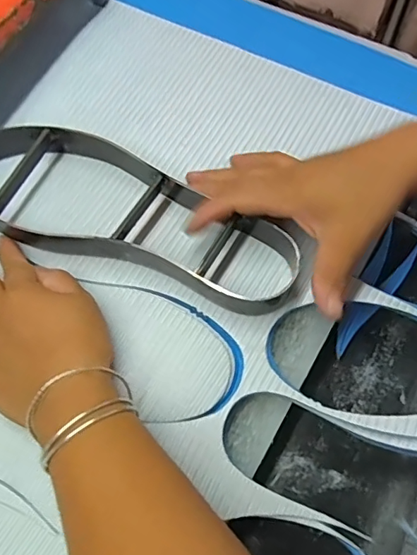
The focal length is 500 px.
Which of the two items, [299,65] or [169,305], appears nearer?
[169,305]

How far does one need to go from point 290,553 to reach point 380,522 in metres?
0.07

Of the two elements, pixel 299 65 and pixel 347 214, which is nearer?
pixel 347 214

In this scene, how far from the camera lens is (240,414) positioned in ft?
1.15

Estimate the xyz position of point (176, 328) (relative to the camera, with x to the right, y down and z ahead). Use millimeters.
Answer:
(-24, 38, 362)

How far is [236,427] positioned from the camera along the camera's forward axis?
1.132ft

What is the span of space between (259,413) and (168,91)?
0.30m

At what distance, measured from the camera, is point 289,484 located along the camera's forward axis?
0.36 metres

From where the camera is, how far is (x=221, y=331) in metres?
0.36

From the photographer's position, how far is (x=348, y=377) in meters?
0.39

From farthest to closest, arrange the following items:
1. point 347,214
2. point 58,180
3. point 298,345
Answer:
point 58,180
point 298,345
point 347,214

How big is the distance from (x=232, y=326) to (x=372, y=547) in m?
0.18

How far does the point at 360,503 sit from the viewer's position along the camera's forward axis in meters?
0.35

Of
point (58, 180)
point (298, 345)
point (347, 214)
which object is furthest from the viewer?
point (58, 180)

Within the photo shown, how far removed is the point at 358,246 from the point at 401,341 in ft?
0.37

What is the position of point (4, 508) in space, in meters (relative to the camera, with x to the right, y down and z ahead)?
(-0.130, 0.149, 0.312)

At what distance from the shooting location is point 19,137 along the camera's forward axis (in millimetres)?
405

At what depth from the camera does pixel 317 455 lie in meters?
0.37

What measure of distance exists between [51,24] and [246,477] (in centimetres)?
44.8

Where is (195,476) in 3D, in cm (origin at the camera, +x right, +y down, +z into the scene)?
(-0.8, 12.9, 31.7)

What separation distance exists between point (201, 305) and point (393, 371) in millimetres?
161

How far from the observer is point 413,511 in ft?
1.12
